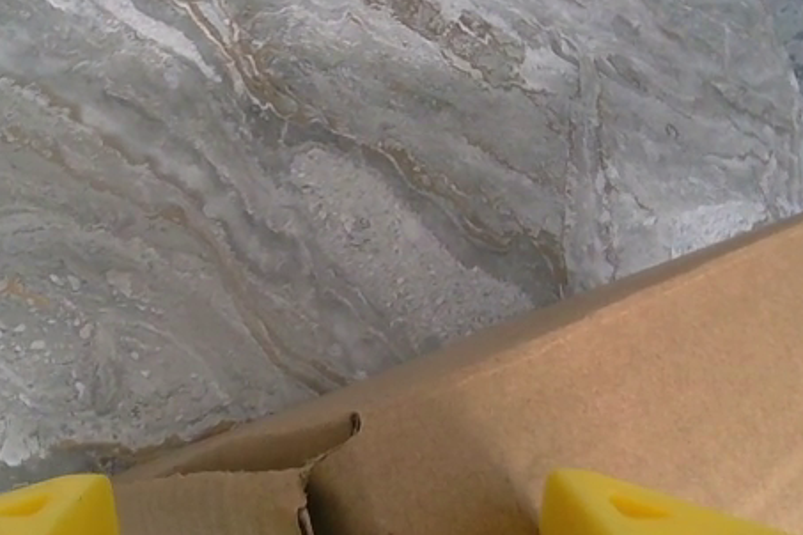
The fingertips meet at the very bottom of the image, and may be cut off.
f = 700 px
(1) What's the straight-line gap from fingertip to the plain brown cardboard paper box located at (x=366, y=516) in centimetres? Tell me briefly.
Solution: About 0.9 centimetres.
